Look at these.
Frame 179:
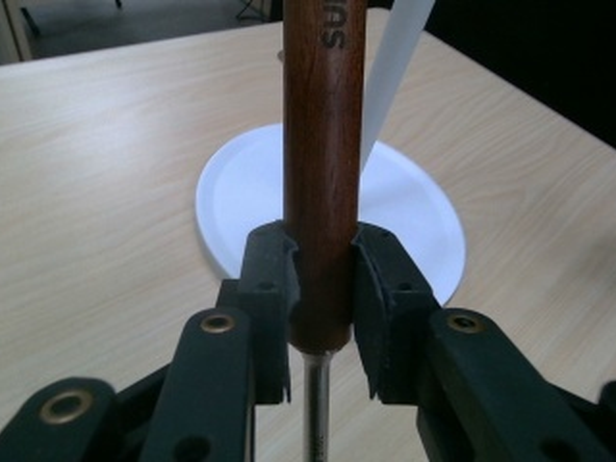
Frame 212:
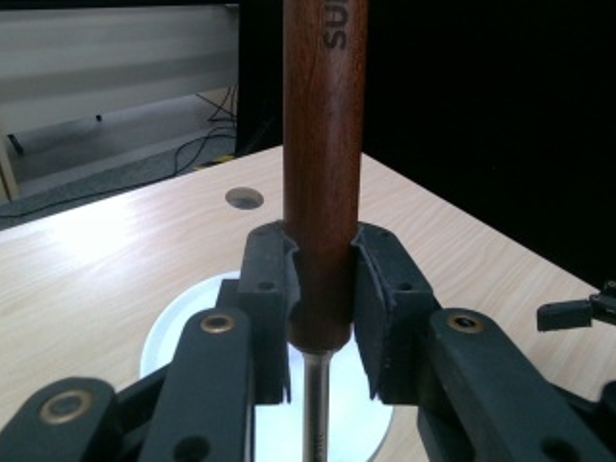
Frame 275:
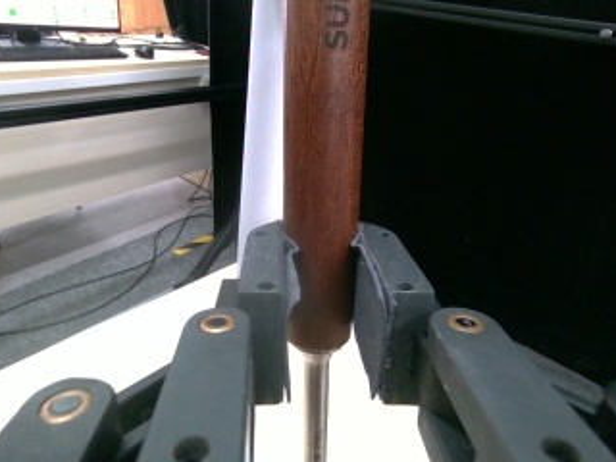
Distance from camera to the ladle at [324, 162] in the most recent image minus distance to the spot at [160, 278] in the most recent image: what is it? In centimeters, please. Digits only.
-152.9
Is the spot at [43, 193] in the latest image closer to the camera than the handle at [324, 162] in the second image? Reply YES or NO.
NO.
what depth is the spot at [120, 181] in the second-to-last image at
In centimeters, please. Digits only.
160.0
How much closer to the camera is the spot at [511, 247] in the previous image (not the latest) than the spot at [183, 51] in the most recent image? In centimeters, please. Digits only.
121.8
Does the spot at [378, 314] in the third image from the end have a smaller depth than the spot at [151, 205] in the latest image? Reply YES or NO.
YES.
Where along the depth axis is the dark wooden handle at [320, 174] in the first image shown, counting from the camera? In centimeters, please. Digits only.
8.9
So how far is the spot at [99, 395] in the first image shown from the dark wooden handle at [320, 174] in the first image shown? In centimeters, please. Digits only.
5.7
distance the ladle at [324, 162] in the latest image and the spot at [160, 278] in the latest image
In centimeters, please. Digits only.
165.0
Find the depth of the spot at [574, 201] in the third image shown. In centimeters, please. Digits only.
108.4
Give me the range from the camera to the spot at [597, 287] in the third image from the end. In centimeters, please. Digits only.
35.4
